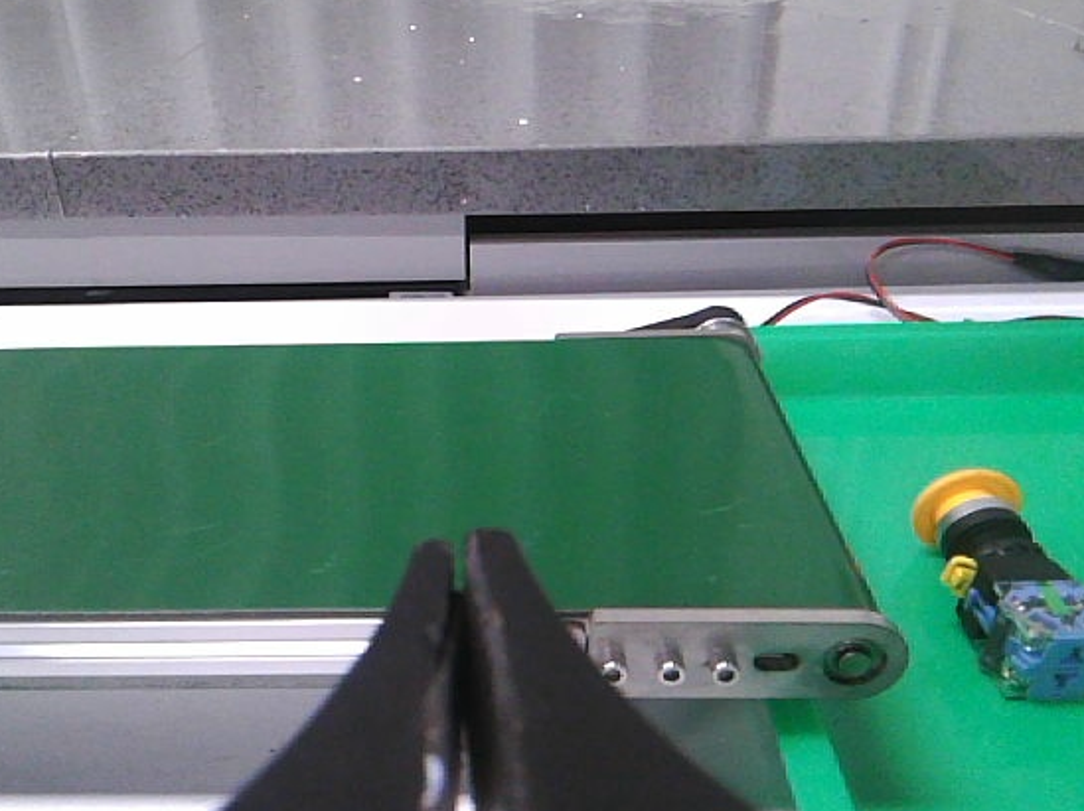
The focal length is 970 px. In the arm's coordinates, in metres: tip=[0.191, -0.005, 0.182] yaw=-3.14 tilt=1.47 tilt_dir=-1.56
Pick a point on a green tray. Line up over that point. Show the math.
Green tray: at (934, 766)
Going straight down, the gripper lands: below the image
Error right in the image ≈ 0.131 m
Error up in the image ≈ 0.117 m
Image right, in the arm's axes = (cos(yaw), sin(yaw)) = (cos(-3.14), sin(-3.14)) = (-1.000, -0.002)
Image up, in the arm's axes = (-sin(yaw), cos(yaw)) = (0.002, -1.000)
Move = error right × image right + error up × image up = 0.131 × (-1.000, -0.002) + 0.117 × (0.002, -1.000) = (-0.131, -0.117) m
Goal = tip + move = (0.191, -0.005) + (-0.131, -0.117) = (0.060, -0.122) m
Distance to move = √((-0.131)² + (-0.117)²) = 0.176 m
Lined up to begin with (within 0.02 m)? 0.176 ≥ 0.02, so no
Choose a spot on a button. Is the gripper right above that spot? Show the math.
Button: at (996, 579)
Going straight down, the gripper lands: below the image
Error right in the image ≈ 0.164 m
Error up in the image ≈ 0.164 m
Image right, in the arm's axes = (cos(yaw), sin(yaw)) = (cos(-3.14), sin(-3.14)) = (-1.000, -0.002)
Image up, in the arm's axes = (-sin(yaw), cos(yaw)) = (0.002, -1.000)
Move = error right × image right + error up × image up = 0.164 × (-1.000, -0.002) + 0.164 × (0.002, -1.000) = (-0.164, -0.164) m
Goal = tip + move = (0.191, -0.005) + (-0.164, -0.164) = (0.027, -0.169) m
Distance to move = √((-0.164)² + (-0.164)²) = 0.232 m
Lined up (within 0.02 m)? 0.232 ≥ 0.02, so no
